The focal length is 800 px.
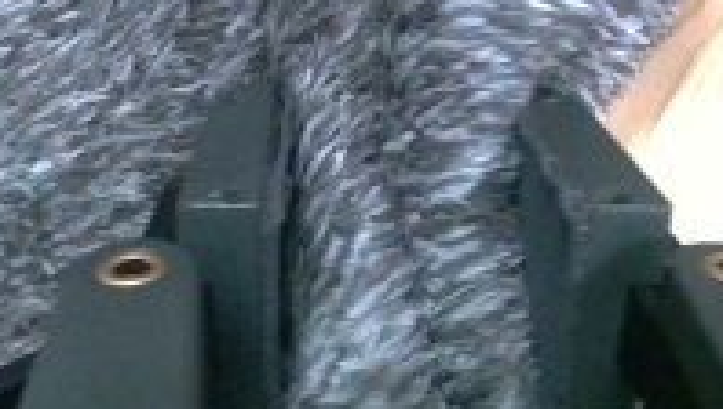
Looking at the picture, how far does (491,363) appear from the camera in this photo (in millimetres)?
90

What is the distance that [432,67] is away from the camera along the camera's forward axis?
9.4 centimetres

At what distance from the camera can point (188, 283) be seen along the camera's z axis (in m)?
0.070

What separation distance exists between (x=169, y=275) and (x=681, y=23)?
104mm

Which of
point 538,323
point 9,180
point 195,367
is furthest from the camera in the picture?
point 9,180

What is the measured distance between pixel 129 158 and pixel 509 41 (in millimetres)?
56

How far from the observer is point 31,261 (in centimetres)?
10.6

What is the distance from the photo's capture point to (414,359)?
3.46 inches

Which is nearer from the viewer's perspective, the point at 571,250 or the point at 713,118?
the point at 571,250

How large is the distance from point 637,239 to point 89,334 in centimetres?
5.0

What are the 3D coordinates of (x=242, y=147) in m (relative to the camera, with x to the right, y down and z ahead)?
(-0.013, -0.006, 0.086)

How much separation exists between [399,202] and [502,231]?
0.012 metres

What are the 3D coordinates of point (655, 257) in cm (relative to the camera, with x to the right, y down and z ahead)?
(2.8, 0.5, 7.7)

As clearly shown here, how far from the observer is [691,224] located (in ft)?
0.392

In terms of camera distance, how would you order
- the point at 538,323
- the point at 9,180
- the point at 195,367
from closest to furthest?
the point at 195,367 < the point at 538,323 < the point at 9,180

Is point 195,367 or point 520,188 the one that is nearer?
point 195,367

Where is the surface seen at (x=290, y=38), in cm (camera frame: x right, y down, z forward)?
(-1.0, -2.3, 11.1)

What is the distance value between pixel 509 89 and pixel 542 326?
28mm

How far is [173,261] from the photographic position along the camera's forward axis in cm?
7.2

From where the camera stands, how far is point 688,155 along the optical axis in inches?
4.93

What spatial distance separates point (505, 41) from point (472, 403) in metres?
0.042

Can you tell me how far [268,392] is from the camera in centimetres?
8.4

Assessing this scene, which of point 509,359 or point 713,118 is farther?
point 713,118
